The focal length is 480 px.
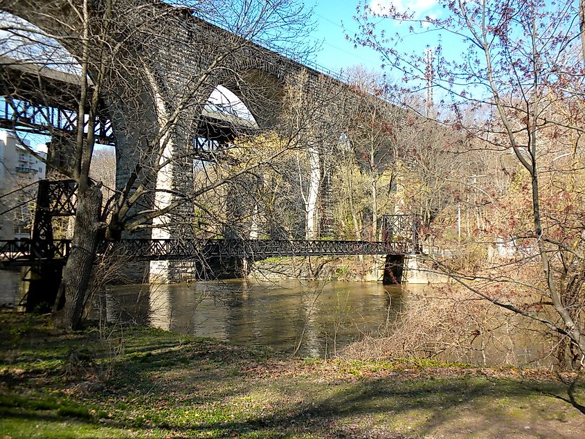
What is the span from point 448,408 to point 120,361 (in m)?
4.77

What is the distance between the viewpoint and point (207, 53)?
30.0 feet

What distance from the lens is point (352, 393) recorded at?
6.40 m

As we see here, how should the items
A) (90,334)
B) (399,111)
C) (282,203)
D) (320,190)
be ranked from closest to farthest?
(399,111) → (90,334) → (282,203) → (320,190)

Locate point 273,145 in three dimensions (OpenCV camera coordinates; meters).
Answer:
(-0.54, -2.14, 13.97)

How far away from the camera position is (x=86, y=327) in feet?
30.5

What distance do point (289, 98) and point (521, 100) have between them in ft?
42.7

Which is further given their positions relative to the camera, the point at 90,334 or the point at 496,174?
the point at 496,174

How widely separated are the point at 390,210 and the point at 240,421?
1152 inches

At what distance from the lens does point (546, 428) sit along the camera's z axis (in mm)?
5148

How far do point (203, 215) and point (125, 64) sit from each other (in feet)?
11.1

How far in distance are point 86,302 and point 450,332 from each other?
7.45 metres

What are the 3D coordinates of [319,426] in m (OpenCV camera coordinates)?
(0.29, 2.20, 5.12)

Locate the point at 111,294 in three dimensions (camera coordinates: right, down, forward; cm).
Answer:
(-638, 265, 1702)

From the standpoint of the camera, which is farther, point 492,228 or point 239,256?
point 239,256

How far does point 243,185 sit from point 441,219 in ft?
12.8

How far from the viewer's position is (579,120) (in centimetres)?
597

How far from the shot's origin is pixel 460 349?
9.41m

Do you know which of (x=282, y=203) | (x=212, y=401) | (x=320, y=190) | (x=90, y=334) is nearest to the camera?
(x=212, y=401)

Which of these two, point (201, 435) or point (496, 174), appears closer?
point (201, 435)

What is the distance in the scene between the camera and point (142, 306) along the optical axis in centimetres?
1697

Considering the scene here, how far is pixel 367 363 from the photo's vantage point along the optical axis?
8.38 meters

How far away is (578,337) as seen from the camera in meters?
5.08
